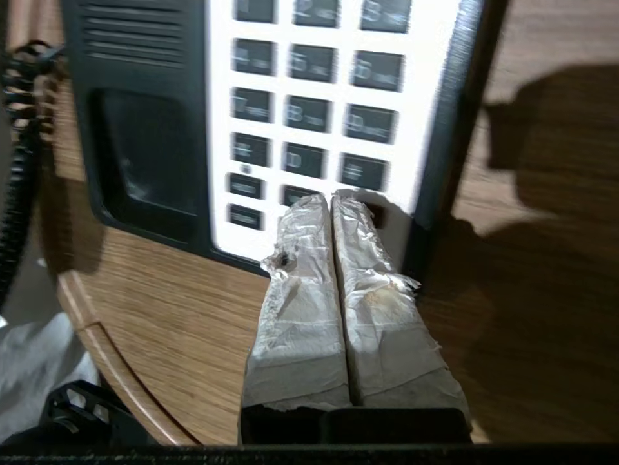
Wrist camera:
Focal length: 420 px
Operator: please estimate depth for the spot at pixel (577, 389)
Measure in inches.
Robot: Roughly 6.3 in
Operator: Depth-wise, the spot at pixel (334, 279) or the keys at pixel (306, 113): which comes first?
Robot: The spot at pixel (334, 279)
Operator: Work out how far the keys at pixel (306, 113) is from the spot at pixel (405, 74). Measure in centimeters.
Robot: Roughly 3.2 cm
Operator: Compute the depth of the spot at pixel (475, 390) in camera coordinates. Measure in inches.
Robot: Roughly 7.0 in
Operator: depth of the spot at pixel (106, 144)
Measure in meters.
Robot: Roughly 0.177 m
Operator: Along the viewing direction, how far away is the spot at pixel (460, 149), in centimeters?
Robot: Roughly 15.1 cm
